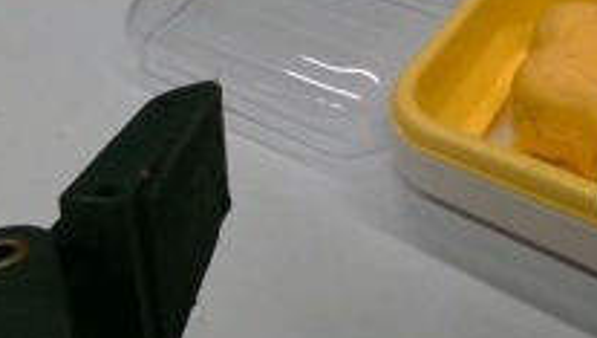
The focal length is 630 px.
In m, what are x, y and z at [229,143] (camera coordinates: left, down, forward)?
(0.025, -0.010, 0.236)

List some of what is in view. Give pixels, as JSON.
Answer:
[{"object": "clear lid", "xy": [292, 27]}]

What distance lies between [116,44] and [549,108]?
0.195 meters

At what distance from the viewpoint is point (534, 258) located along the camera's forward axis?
18.6 centimetres

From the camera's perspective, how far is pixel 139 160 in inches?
3.05

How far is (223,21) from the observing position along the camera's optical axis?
28.2cm

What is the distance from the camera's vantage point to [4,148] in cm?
25.5

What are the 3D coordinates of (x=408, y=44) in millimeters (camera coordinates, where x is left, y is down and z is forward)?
(-46, -51, 253)

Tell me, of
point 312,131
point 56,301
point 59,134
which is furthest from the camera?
point 59,134

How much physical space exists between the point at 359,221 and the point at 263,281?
1.39 inches

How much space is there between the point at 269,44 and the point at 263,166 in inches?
2.61

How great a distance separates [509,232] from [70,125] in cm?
17.2

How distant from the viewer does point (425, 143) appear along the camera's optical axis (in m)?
0.179

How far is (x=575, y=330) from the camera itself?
6.72 inches

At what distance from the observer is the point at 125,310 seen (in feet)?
0.244

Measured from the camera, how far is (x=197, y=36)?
0.917 ft

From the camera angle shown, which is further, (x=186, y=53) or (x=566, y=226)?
(x=186, y=53)

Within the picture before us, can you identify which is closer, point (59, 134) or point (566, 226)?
point (566, 226)
